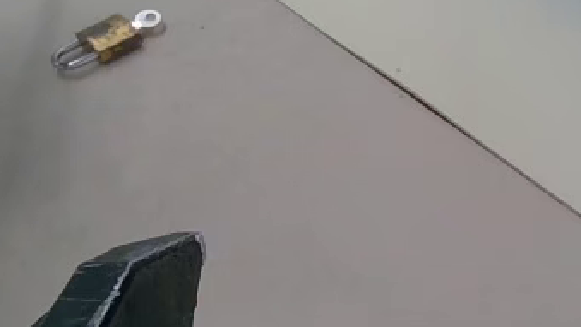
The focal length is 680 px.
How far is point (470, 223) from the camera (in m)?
0.260
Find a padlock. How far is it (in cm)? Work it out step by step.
Location: (115, 36)
Edge pixels: (54, 66), (161, 16)
Span in the image = sqrt((161 - 54)^2 + (66 - 16)^2) = 118 px
Actual span: about 6.2 cm
Depth = focal length * actual span / span in the image = 680 * 6.2 / 118 = 35.7 cm
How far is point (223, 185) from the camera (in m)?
0.276
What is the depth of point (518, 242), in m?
0.254
